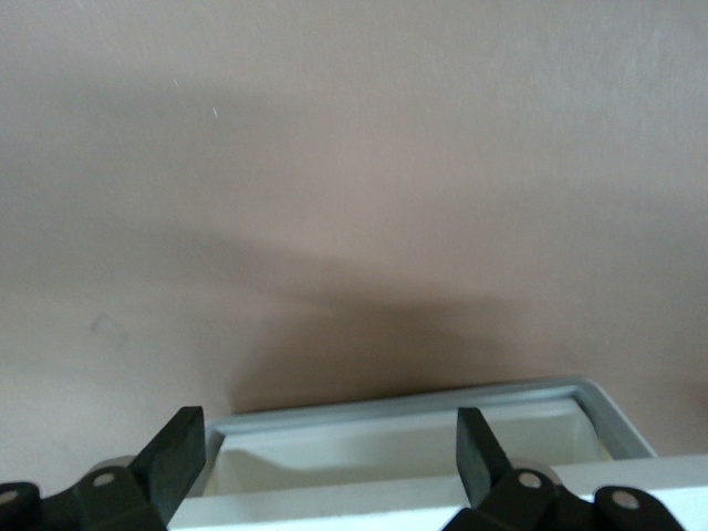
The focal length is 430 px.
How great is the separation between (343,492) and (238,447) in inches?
5.11

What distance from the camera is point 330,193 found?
0.258 metres

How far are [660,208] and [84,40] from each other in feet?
1.115

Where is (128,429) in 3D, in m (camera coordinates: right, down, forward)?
(-0.184, 0.128, 0.342)

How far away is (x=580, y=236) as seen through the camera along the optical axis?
0.855ft

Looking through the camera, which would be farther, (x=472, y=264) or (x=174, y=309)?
(x=174, y=309)

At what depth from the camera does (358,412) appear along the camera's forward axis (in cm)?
30.5

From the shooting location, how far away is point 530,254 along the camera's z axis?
0.877 feet

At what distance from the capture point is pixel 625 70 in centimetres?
22.4

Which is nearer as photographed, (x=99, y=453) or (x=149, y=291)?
(x=149, y=291)

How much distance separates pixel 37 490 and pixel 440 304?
22.7cm

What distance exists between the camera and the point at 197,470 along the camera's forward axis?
0.475 ft

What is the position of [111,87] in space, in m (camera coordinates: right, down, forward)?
(-0.139, -0.103, 0.240)

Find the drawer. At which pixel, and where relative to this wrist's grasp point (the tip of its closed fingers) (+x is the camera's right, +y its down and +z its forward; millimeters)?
(409, 444), offset (47, 60, 136)

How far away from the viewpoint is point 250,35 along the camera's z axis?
226 mm

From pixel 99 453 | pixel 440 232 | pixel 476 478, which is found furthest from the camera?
pixel 99 453

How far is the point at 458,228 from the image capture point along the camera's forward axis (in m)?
0.262

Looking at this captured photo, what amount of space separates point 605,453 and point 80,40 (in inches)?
15.17
